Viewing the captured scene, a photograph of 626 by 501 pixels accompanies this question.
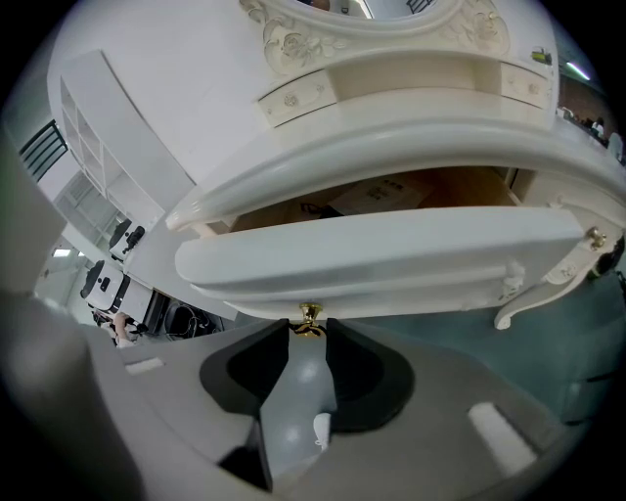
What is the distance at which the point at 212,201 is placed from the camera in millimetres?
115

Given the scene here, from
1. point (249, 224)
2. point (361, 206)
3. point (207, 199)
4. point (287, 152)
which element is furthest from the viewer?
point (249, 224)

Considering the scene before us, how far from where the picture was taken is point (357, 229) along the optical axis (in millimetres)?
77

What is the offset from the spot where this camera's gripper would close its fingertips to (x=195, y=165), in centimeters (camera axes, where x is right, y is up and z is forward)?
(-59.6, 47.9, 48.5)

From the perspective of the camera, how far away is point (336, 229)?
0.082m

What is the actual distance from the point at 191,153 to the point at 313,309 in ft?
2.893

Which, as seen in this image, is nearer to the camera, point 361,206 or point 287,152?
point 287,152

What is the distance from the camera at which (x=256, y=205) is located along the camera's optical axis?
0.112m

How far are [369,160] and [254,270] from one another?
95 mm

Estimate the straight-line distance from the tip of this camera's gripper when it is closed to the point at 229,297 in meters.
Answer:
0.066

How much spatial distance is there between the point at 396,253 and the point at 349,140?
2.52 inches

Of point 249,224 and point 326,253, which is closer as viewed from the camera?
point 326,253

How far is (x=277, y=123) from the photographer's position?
11.35 inches

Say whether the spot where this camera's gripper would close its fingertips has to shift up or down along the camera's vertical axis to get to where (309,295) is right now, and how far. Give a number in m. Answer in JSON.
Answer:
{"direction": "up", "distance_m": 0.020}

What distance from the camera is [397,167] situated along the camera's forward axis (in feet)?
0.237

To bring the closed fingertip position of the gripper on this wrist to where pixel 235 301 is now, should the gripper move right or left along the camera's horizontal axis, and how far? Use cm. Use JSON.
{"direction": "left", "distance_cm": 6.2}

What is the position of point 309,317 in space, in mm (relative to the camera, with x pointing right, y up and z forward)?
(-1, -56, 112)

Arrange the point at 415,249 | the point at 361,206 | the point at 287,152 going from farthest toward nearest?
the point at 361,206 > the point at 287,152 > the point at 415,249

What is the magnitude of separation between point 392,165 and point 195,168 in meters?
0.928

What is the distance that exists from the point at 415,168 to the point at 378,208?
0.335 feet

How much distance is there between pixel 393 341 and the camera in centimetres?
6.0

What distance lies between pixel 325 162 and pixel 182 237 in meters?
0.896

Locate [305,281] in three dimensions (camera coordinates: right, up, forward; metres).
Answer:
(-0.003, -0.020, 0.088)

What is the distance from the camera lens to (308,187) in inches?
3.64

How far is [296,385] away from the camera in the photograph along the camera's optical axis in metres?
0.542

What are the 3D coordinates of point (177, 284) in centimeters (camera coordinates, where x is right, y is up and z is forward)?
(-70.5, -19.2, 61.0)

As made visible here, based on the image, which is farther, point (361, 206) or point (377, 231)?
point (361, 206)
